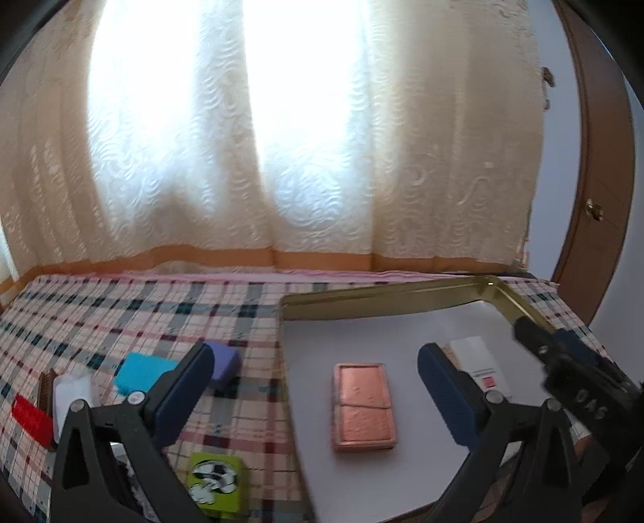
What's the distance from my viewpoint to the plaid cloth @ (121,314)?
A. 0.251 m
B. 0.116 m
Answer: A.
Give me the range from the camera to the spot at pixel (389,431).
A. 0.137 m
B. 0.255 m
Answer: A.
How much distance separates the camera from the purple block @ (226,362)?
A. 0.190 m
B. 0.119 m
C. 0.075 m
Answer: A.
Which is closer to the camera if you compare the white box @ (481,364) and the gold-rimmed tray @ (387,292)?
A. the white box
B. the gold-rimmed tray
Answer: A.
